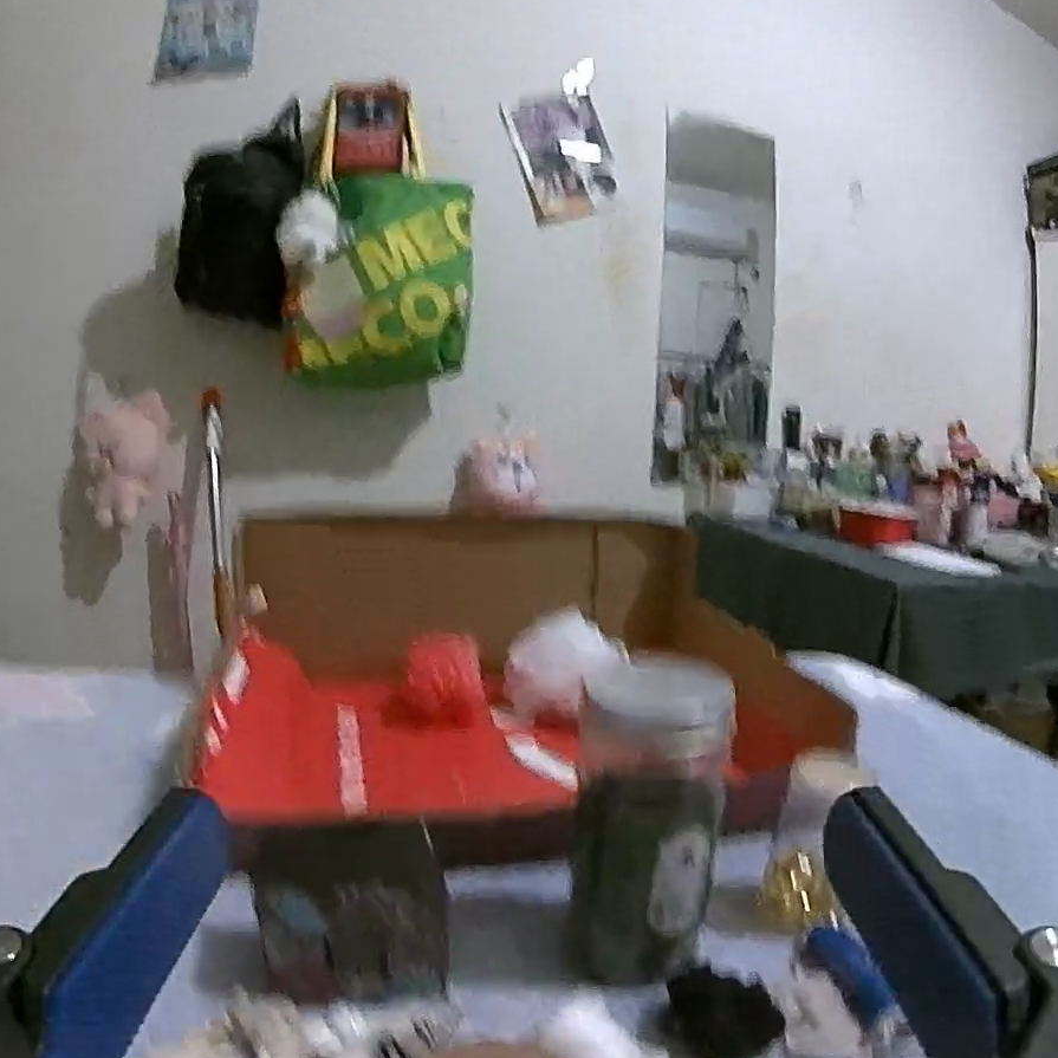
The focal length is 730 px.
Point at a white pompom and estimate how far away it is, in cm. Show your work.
Position in the image: (556, 657)
Edges: (516, 714), (592, 620)
Span in the image = √((592 - 516)² + (714 - 620)²) = 121 px
Actual span ≈ 8.6 cm
Depth = focal length · actual span / span in the image = 730 · 8.6 / 121 = 51.9 cm
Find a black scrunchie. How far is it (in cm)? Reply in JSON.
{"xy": [716, 1006], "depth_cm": 21.4}
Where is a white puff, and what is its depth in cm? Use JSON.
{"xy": [597, 1042], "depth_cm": 20.7}
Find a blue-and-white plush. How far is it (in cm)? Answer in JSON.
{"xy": [841, 984], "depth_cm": 24.1}
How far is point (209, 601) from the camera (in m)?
1.327
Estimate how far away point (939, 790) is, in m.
0.415
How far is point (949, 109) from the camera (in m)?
1.516
